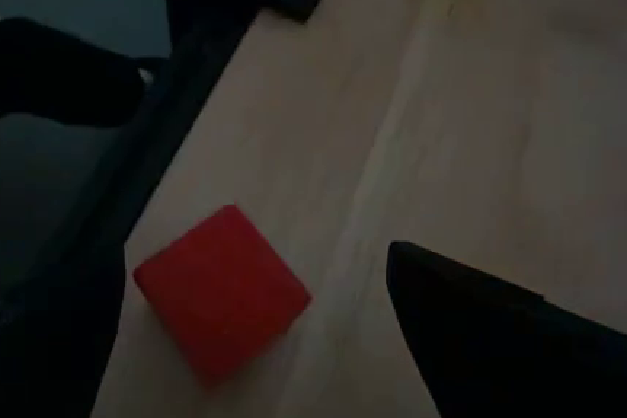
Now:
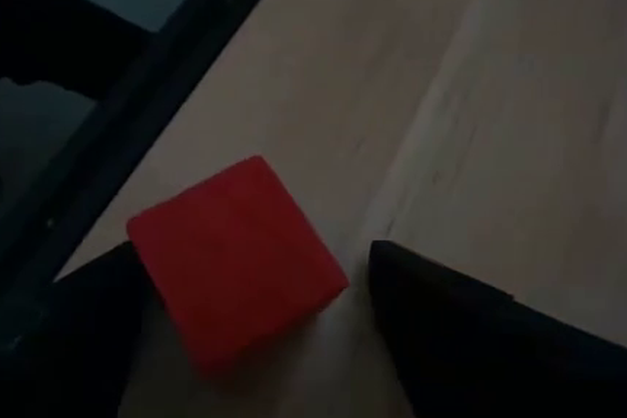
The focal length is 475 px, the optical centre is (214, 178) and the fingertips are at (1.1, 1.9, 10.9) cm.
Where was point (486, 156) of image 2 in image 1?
[431, 179]
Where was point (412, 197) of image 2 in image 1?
[373, 220]
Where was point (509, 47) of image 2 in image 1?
[445, 82]
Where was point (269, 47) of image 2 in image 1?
[244, 97]
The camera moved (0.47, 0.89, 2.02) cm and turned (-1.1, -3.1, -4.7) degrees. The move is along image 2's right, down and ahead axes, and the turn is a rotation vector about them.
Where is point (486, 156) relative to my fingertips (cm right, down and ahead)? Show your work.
Same point in image 1: (431, 179)
Lens distortion: small
Corrected for the turn = (431, 179) rotated by (1.1, 3.1, 4.7) degrees = (462, 189)
Disparity in y = 189 − 156 = 33 px
Pixels from centre = 189 − 178 = 11 px
Depth = (focal length × move down − pixels from centre × move ahead) ÷ disparity = (475 × 0.89 − 11 × 2.02) ÷ 33 = (422.75 − 22.22) ÷ 33 = 400.53 ÷ 33 = 12.1 cm
Right of the camera = (x − centre x) × depth ÷ focal length = (486 − 214) × 12.1 ÷ 475 = 6.9 cm
Down from the camera = (y − centre y) × depth ÷ focal length = (156 − 178) × 12.1 ÷ 475 = -0.6 cm
Offset = (right, down, depth) − fingertips = (6.9, -0.6, 12.1) − (1.1, 1.9, 10.9) = (5.8, -2.5, 1.2) cm
If I closed now, would that point be between the fingertips? no
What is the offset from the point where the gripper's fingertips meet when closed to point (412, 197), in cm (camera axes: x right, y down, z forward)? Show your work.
Same point in image 1: (373, 220)
Lens distortion: small
Corrected for the turn = (373, 220) rotated by (1.1, 3.1, 4.7) degrees = (398, 226)
Disparity in y = 226 − 197 = 29 px
Pixels from centre = 226 − 178 = 48 px
Depth = (focal length × move down − pixels from centre × move ahead) ÷ disparity = (475 × 0.89 − 48 × 2.02) ÷ 29 = (422.75 − 96.96) ÷ 29 = 325.79 ÷ 29 = 11.2 cm
Right of the camera = (x − centre x) × depth ÷ focal length = (412 − 214) × 11.2 ÷ 475 = 4.7 cm
Down from the camera = (y − centre y) × depth ÷ focal length = (197 − 178) × 11.2 ÷ 475 = 0.4 cm
Offset = (right, down, depth) − fingertips = (4.7, 0.4, 11.2) − (1.1, 1.9, 10.9) = (3.6, -1.5, 0.3) cm
If I closed now, would that point be between the fingertips? maybe
